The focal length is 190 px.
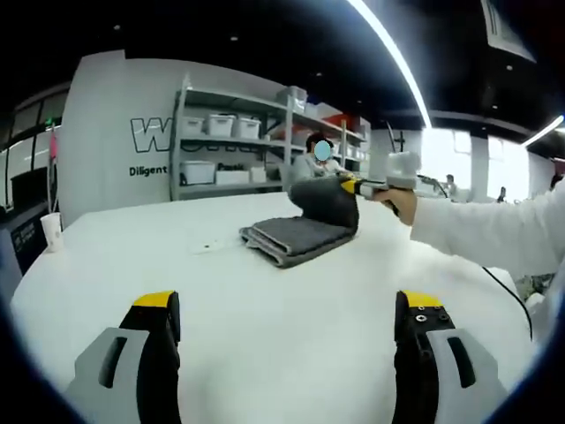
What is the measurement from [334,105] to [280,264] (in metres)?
4.861

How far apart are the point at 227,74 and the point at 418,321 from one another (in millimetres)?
3303

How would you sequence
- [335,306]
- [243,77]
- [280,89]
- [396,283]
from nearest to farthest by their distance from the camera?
1. [335,306]
2. [396,283]
3. [243,77]
4. [280,89]

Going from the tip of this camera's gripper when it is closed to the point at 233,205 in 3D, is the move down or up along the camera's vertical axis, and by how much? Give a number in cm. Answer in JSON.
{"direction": "up", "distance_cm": 7.6}

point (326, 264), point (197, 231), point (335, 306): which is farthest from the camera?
point (197, 231)

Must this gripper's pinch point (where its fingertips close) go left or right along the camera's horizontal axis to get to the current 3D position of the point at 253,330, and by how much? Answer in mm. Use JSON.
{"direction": "left", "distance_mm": 29}

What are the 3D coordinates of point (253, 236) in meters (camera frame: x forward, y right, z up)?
(0.366, -0.063, -0.049)

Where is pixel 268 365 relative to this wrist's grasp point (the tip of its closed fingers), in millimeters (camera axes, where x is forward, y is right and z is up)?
(-9, -11, -76)

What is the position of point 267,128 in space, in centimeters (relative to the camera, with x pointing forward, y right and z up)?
(296.4, -31.8, 141.3)

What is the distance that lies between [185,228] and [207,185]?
1748mm

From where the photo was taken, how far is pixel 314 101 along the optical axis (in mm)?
3701

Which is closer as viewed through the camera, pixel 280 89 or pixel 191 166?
pixel 191 166

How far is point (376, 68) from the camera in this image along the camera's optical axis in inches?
91.13

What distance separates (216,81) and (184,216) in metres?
2.700

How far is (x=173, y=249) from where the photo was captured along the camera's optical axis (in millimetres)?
315

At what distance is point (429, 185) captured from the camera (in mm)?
2919

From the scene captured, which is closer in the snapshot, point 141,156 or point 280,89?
point 141,156

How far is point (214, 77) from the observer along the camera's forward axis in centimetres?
216.9

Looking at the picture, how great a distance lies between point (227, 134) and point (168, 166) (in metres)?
0.936

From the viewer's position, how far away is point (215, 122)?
180.4 centimetres

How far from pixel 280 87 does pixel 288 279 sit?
3694 mm

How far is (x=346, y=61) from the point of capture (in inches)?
88.72

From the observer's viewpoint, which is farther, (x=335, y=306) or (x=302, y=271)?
(x=302, y=271)

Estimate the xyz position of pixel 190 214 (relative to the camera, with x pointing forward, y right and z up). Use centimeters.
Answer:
(58.8, -32.9, -0.9)

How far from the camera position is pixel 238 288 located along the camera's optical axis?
0.225 m

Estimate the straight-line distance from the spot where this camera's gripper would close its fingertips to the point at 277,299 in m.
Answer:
0.101

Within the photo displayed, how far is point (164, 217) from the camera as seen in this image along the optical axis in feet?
1.716
